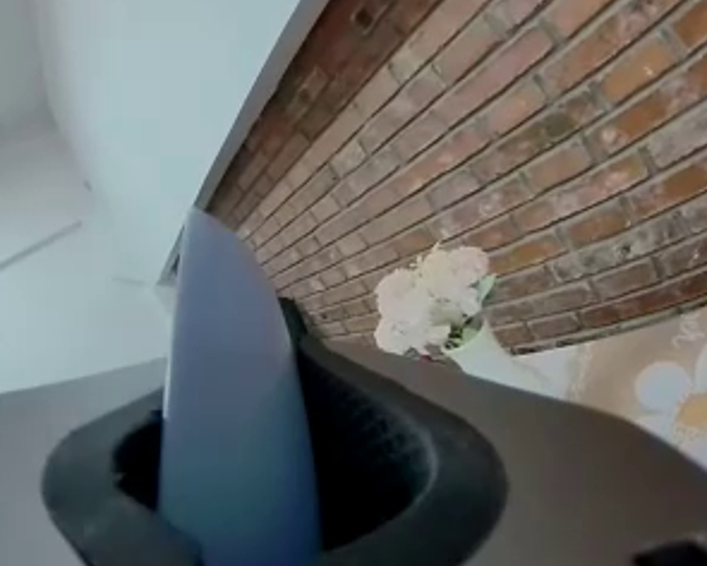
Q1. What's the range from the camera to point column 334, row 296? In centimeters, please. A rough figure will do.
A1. 122

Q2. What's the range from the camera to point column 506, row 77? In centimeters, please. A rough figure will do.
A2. 50

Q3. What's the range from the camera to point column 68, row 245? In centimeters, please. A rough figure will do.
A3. 226

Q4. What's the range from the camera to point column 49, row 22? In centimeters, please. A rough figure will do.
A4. 113

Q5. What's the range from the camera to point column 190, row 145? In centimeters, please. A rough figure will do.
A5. 92

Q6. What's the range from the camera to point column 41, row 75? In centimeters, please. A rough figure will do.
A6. 172

